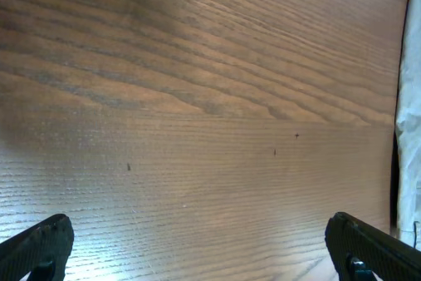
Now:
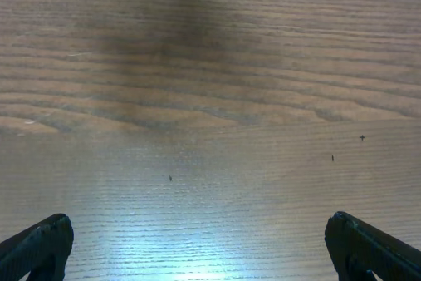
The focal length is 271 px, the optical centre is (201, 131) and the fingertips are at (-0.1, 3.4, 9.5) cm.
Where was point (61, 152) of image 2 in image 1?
out of view
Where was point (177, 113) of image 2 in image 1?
[143, 92]
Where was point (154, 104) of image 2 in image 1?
[118, 77]
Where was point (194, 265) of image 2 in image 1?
[145, 260]
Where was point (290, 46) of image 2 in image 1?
[257, 41]
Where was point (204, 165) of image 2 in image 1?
[166, 154]
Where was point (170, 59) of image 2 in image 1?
[142, 26]
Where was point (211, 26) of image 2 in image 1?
out of view
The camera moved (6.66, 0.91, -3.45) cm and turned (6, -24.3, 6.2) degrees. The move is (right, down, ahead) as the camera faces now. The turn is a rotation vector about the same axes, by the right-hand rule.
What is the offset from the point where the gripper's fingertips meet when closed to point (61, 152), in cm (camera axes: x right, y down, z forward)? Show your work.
In image 1: out of view, so can't triangulate
Depth ≈ 23.5 cm
Right of the camera = (x - centre x) · depth / focal length = (61 - 201) · 23.5 / 271 = -12.1 cm
Down from the camera = (y - centre y) · depth / focal length = (152 - 131) · 23.5 / 271 = 1.8 cm
From the fingertips = (right, down, depth) - fingertips = (-12.1, 1.8, 23.5) - (-0.1, 3.4, 9.5) = (-12.0, -1.6, 14.0) cm
Is that point where the fingertips would close? no
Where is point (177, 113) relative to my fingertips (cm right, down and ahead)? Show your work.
In image 1: (143, 92)
Lens distortion: small
With the camera's turn undone = (143, 92) rotated by (-6, 24.3, -6.2) degrees = (257, 121)
Disparity in x = 257 - 177 = 80 px
Pixels from centre = 257 - 201 = 56 px
Depth = (focal length · move right - pixels from centre · move ahead) / disparity = (271 · 6.66 - 56 · (-3.45)) / 80 = (1804.86 - (-193.2)) / 80 = 1998.06 / 80 = 25.0 cm
Right of the camera = (x - centre x) · depth / focal length = (177 - 201) · 25.0 / 271 = -2.2 cm
Down from the camera = (y - centre y) · depth / focal length = (113 - 131) · 25.0 / 271 = -1.7 cm
From the fingertips = (right, down, depth) - fingertips = (-2.2, -1.7, 25.0) - (-0.1, 3.4, 9.5) = (-2.1, -5.1, 15.5) cm
Is that point where the fingertips would close? no
